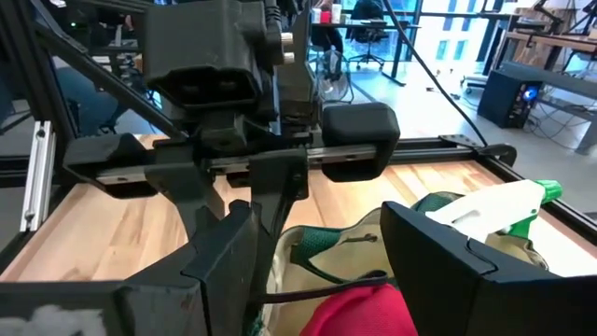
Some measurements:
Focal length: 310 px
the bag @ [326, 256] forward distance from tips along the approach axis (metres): 0.08
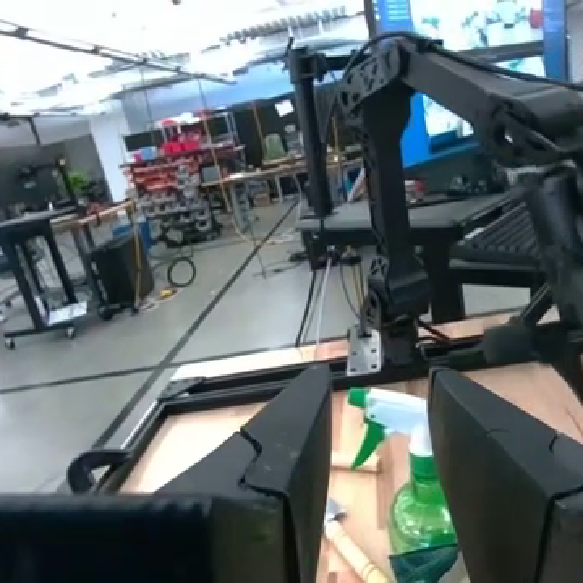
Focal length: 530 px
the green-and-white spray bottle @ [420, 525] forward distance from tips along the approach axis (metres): 0.23
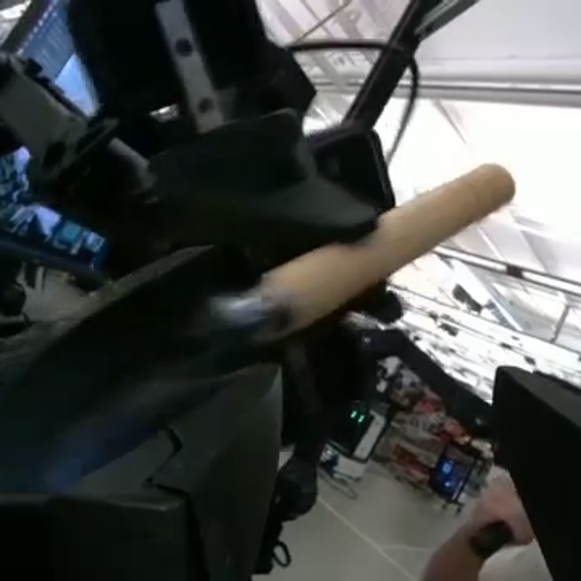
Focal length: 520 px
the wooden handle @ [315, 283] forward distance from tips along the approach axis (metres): 0.04
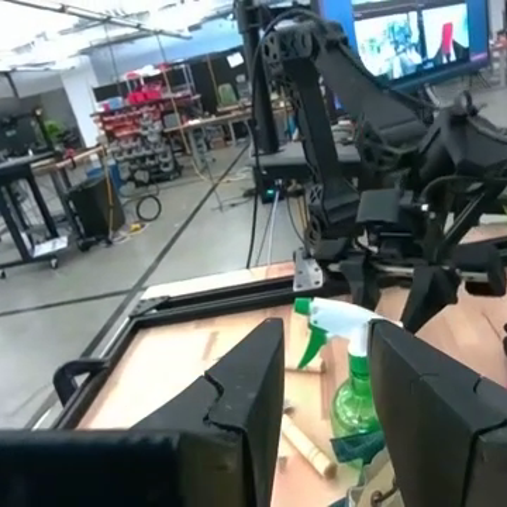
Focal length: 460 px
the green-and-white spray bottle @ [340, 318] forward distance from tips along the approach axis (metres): 0.25
